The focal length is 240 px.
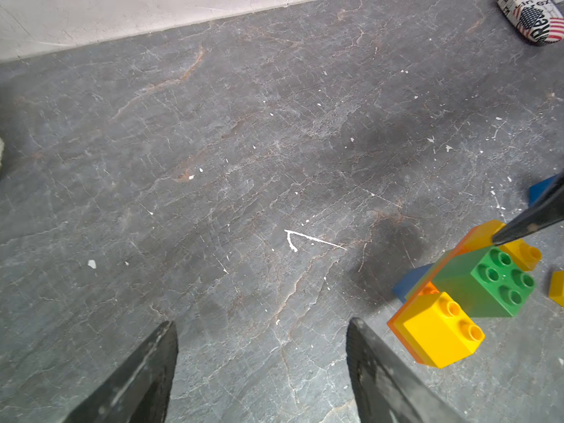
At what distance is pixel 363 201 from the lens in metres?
0.290

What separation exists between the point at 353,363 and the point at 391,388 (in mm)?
27

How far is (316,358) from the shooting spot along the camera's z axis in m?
0.222

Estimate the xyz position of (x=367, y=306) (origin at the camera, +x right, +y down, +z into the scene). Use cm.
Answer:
(8.3, 8.7, 24.6)

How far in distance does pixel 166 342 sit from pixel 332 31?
19.10 inches

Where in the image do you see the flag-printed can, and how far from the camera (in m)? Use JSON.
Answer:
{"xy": [533, 21], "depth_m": 0.443}

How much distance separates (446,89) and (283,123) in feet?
0.888

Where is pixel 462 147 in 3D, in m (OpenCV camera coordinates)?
(0.244, -0.083, 0.344)

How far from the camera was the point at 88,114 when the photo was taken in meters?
0.283

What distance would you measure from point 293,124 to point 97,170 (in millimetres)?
249

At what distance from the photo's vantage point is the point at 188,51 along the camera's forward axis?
34.8 cm

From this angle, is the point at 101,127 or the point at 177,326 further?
the point at 101,127

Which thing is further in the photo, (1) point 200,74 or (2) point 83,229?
(1) point 200,74

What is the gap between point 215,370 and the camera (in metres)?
0.206

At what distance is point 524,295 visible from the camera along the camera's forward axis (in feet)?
0.494

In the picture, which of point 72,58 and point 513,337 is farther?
point 72,58

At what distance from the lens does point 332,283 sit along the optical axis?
249mm

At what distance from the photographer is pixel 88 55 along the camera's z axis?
320mm
